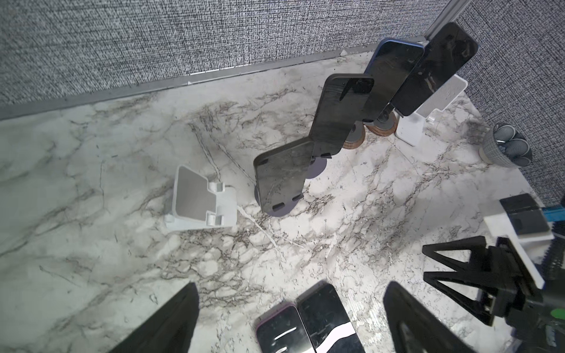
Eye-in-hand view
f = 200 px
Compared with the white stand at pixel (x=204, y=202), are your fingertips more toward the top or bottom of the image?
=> bottom
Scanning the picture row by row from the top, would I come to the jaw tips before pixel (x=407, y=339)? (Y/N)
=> Y
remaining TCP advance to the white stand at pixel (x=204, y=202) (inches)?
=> 7.3
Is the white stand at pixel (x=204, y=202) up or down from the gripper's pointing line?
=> down
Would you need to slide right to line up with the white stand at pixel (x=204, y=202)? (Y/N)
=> N
